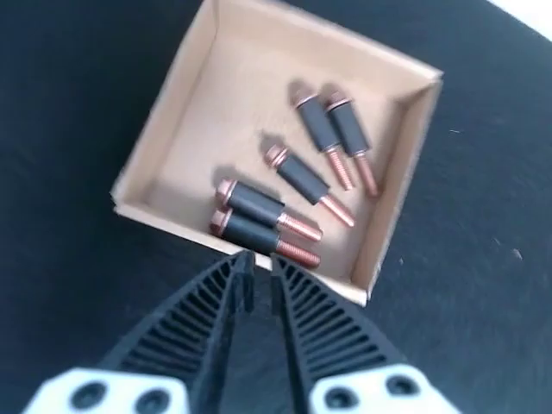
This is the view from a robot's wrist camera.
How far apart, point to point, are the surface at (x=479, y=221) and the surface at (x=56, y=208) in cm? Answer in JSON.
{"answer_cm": 29.7}
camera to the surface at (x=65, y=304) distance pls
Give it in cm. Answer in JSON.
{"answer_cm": 25.9}
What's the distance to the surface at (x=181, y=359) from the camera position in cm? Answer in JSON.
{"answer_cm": 8.6}
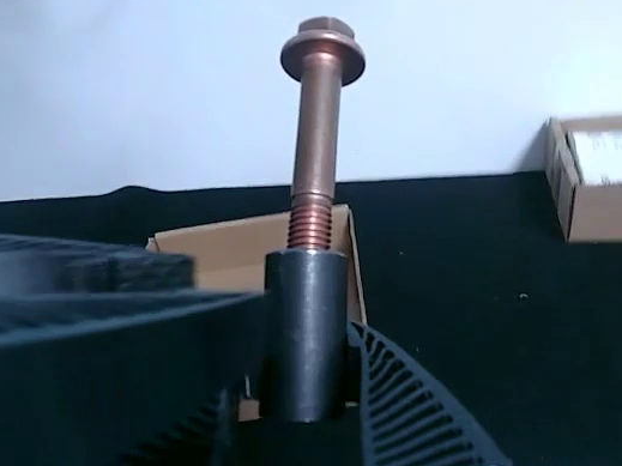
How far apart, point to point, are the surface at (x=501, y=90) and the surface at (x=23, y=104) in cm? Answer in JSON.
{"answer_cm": 42.5}
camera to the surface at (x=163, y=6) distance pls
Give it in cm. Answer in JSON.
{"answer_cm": 43.8}
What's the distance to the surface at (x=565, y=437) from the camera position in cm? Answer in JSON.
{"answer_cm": 27.9}
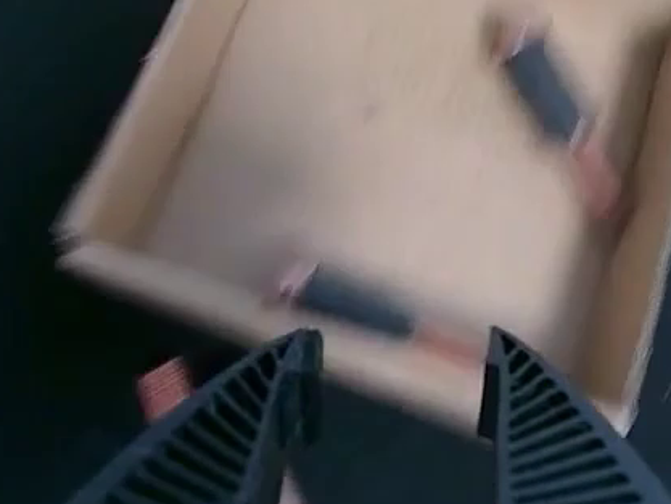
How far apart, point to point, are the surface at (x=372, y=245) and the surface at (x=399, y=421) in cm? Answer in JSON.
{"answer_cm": 5.6}
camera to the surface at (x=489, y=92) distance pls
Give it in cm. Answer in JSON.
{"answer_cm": 25.6}
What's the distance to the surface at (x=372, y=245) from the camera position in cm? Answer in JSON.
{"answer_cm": 23.8}
